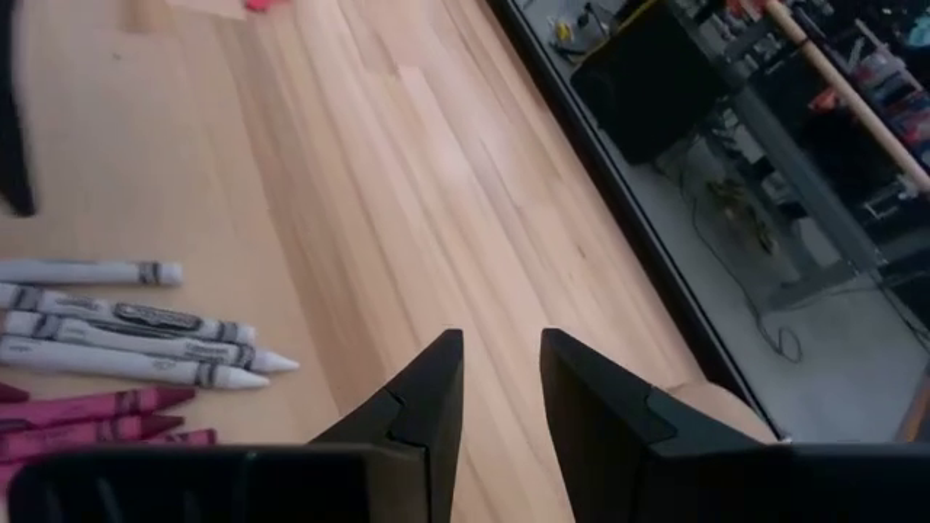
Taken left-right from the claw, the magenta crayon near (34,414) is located 5 inches to the left.
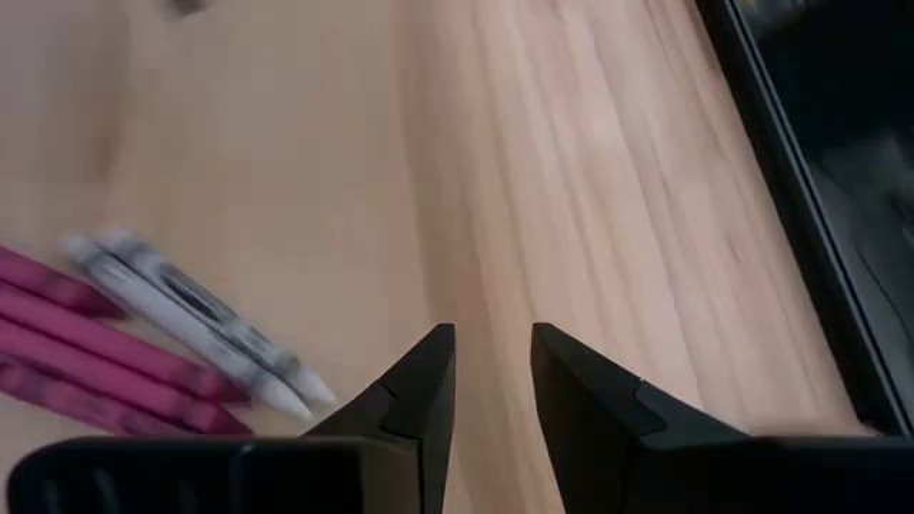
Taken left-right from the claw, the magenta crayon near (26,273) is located 5 inches to the left.
